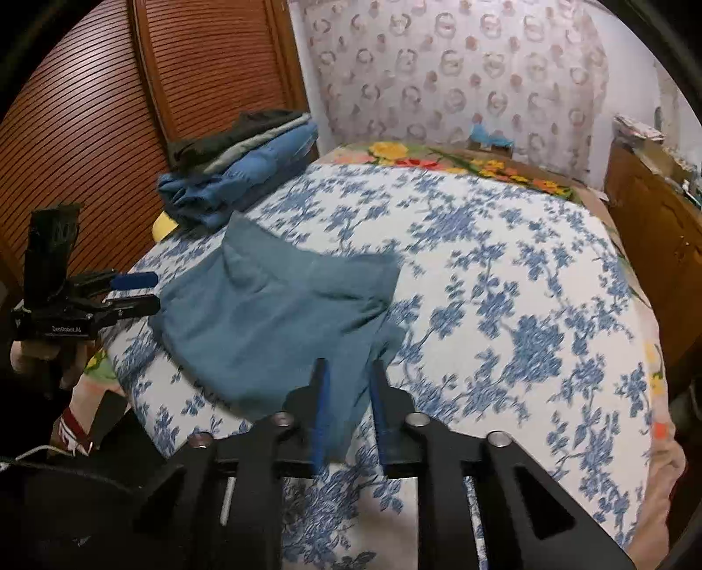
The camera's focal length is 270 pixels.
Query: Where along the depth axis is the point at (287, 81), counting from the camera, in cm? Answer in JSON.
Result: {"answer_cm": 100.1}
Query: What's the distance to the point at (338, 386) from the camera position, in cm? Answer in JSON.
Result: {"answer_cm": 17.1}
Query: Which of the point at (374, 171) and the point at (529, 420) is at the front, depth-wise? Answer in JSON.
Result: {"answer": "point at (529, 420)"}
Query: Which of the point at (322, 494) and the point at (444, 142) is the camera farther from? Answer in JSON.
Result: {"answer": "point at (444, 142)"}
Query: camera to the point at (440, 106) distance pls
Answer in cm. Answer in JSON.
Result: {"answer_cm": 155.2}
